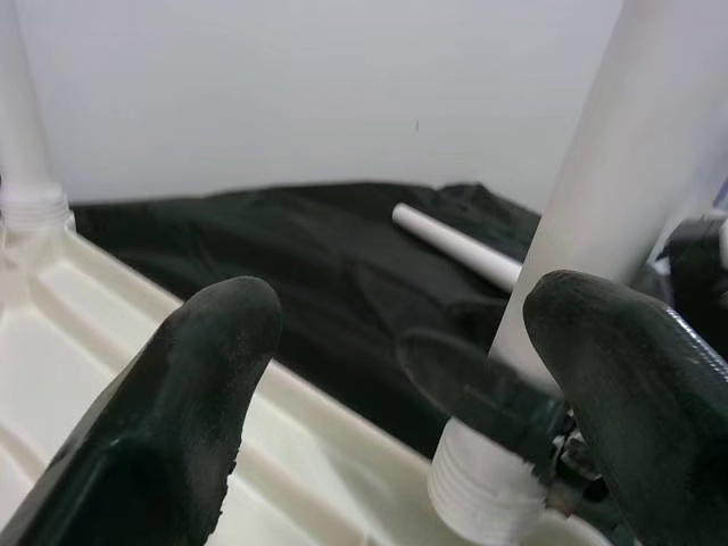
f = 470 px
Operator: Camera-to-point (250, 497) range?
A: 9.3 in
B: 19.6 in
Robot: A
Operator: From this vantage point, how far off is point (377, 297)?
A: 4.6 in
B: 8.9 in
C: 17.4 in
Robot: C
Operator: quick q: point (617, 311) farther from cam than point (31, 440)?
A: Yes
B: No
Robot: B
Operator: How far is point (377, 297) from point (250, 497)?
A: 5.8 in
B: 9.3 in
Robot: B
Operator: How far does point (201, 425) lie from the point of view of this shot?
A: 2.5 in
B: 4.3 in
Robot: A
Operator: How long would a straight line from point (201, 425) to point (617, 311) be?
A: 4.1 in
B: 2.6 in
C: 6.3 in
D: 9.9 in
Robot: B
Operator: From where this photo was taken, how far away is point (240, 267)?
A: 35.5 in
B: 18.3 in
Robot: B
